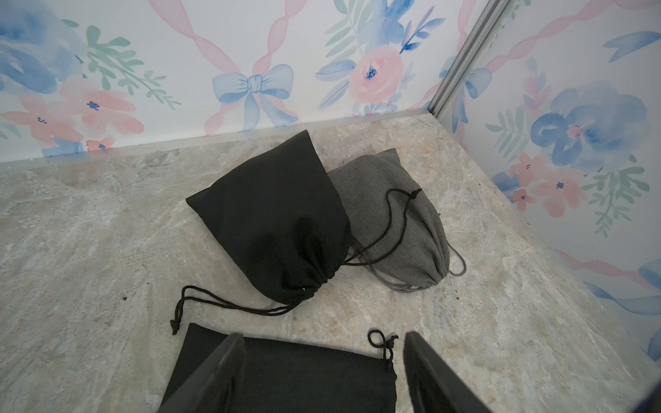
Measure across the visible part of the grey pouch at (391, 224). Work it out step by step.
Actual span ≈ 13.4 cm
Edges: (354, 246), (431, 203)
Apparent span = √((431 - 354)² + (246 - 203)²) = 88 px
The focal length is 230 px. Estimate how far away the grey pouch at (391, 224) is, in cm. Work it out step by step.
Depth = focal length × actual span / apparent span = 230 × 13.4 / 88 = 35.0 cm
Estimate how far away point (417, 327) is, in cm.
32.4
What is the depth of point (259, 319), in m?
0.290
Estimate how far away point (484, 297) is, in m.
0.370
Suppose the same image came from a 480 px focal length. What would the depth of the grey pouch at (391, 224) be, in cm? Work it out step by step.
Depth = focal length × actual span / apparent span = 480 × 13.4 / 88 = 73.1 cm
